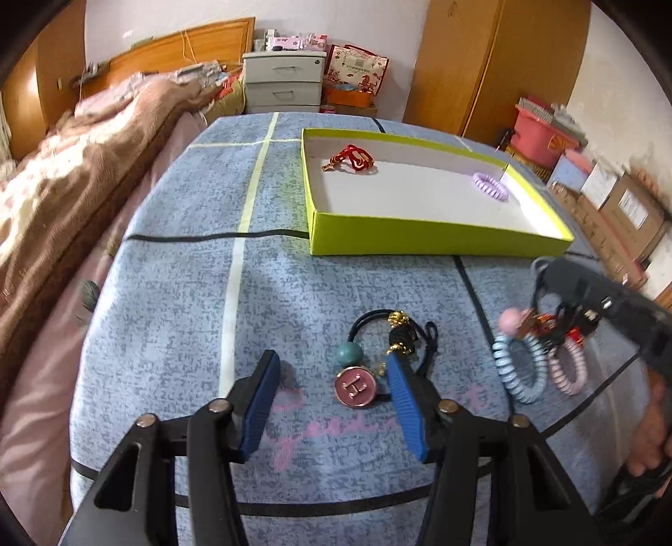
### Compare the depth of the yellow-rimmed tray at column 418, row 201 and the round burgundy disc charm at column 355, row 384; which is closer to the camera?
The round burgundy disc charm is closer to the camera.

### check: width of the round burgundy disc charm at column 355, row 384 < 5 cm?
yes

